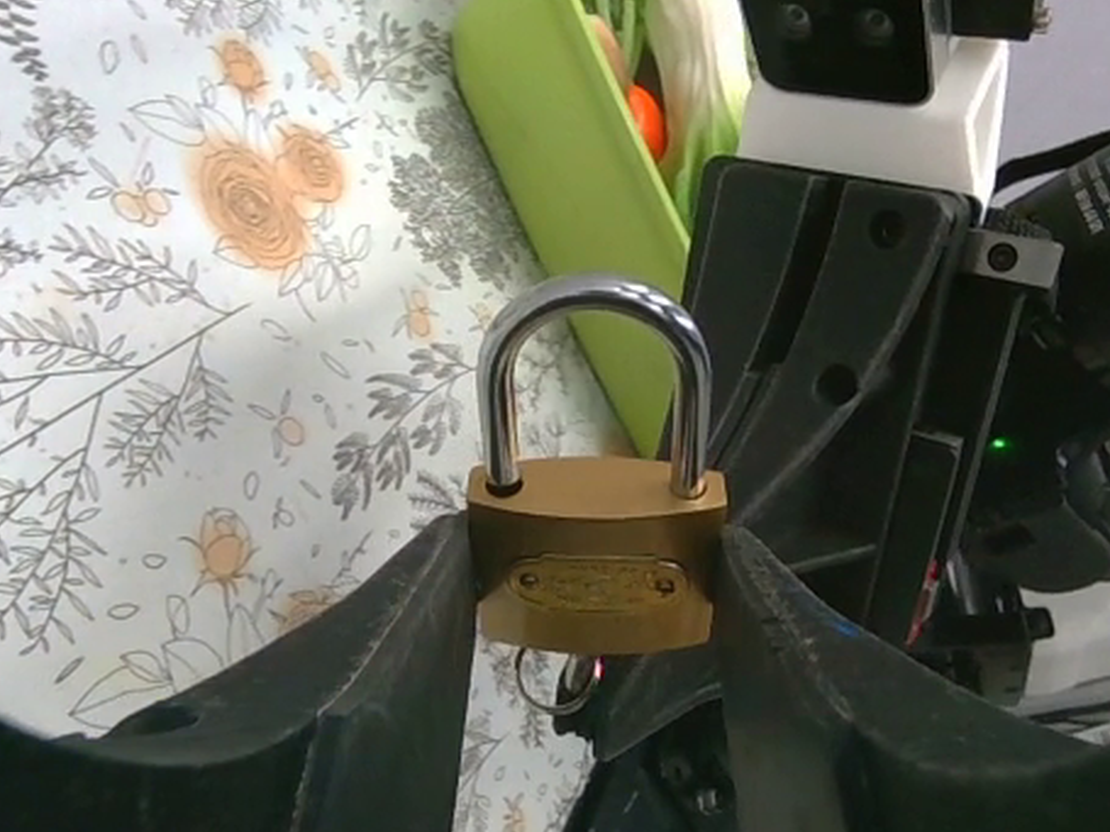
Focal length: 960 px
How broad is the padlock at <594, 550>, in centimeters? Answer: 3.1 cm
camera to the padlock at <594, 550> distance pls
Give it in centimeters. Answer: 13.4 cm
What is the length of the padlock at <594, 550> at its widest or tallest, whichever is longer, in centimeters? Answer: 5.6 cm
